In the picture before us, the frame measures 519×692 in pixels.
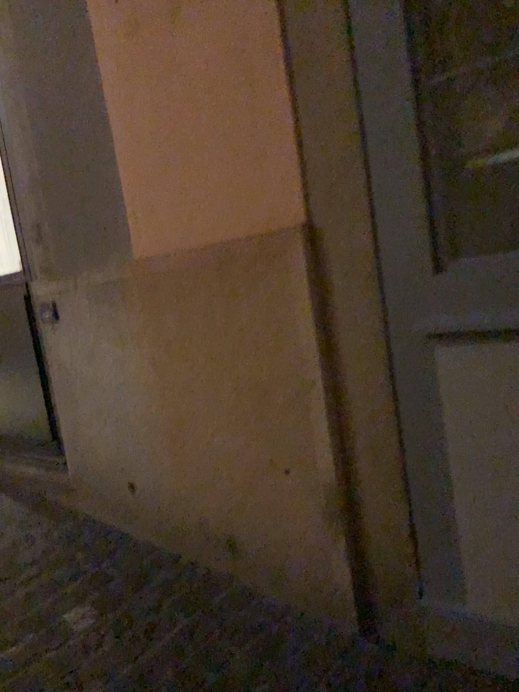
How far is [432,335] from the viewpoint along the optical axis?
130 centimetres

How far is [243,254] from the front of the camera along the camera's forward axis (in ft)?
5.16

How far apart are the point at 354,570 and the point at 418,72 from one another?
4.08 feet

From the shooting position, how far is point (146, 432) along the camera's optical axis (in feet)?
6.60

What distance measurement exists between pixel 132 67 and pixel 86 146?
340 mm

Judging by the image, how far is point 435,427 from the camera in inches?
52.8

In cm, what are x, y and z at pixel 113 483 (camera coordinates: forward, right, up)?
(223, -56, -56)

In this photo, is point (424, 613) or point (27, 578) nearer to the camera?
point (424, 613)

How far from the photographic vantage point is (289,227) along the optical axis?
4.81 feet

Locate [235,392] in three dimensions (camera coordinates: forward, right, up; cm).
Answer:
(169, -7, -16)

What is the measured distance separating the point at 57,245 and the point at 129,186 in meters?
0.52

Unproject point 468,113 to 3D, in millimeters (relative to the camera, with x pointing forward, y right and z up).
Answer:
(1235, 449, 483)

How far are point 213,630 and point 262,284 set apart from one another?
3.16ft

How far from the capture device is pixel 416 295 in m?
1.31

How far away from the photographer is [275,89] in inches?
55.7

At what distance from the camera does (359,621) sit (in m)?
1.56

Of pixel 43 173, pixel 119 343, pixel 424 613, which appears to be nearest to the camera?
pixel 424 613

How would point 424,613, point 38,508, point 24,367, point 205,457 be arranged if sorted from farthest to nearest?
point 24,367 → point 38,508 → point 205,457 → point 424,613

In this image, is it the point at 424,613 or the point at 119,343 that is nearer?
the point at 424,613

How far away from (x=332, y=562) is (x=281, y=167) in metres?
1.07

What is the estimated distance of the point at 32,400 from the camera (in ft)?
8.79

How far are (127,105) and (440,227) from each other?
1072mm

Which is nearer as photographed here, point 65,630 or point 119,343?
point 65,630
